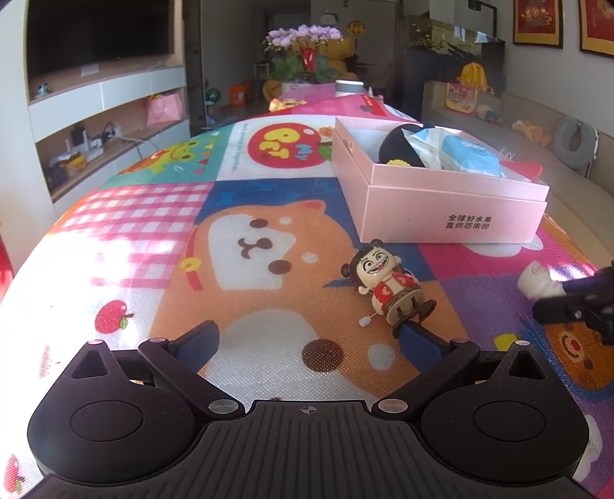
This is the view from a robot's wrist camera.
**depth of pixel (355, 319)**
17.2 cm

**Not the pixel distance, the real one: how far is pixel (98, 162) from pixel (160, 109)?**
94.8 cm

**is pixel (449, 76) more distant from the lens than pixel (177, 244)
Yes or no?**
Yes

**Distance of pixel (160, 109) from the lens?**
200.6 cm

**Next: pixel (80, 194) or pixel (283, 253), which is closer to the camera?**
Pixel (283, 253)

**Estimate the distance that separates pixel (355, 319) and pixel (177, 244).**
16.1 cm

